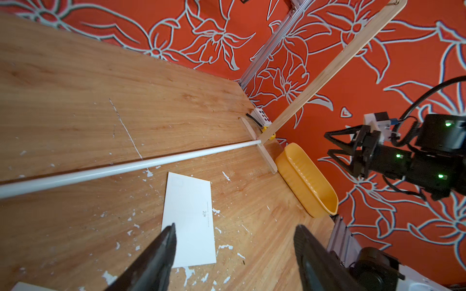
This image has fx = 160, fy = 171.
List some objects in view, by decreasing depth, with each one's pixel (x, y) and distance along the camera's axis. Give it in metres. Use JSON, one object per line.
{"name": "white power strip", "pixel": [258, 114], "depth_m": 0.677}
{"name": "yellow plastic bin", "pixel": [307, 164], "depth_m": 0.642}
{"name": "wooden post stand", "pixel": [270, 162], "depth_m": 0.558}
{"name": "white rectangular board", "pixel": [187, 203], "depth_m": 0.305}

